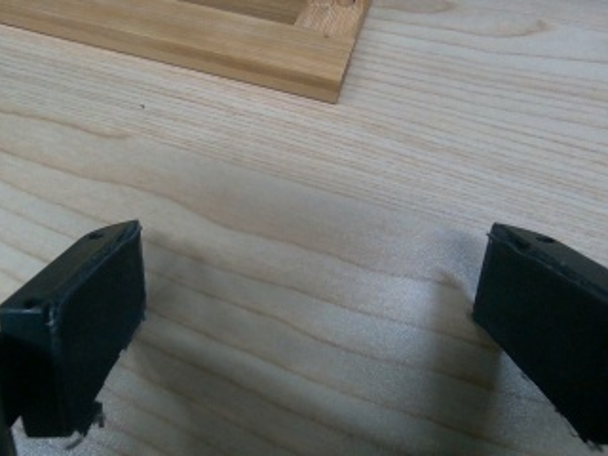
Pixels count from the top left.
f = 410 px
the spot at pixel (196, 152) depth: 12.1 centimeters
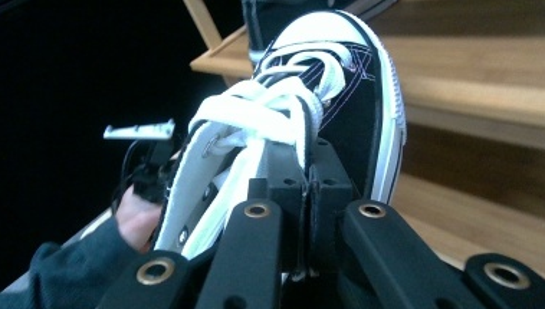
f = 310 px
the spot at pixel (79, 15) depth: 79.3 centimeters
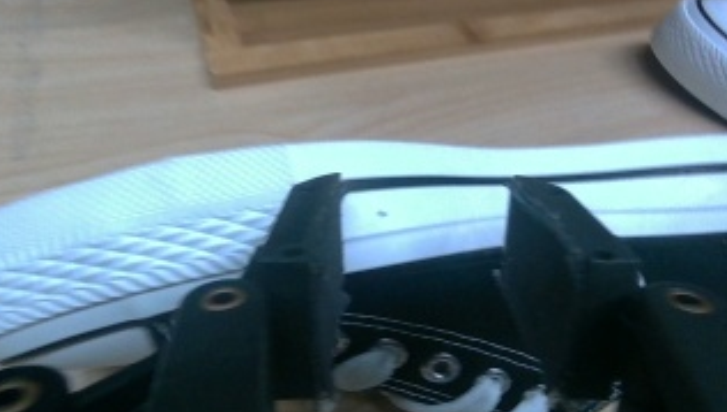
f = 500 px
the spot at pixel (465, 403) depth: 12.0 centimeters
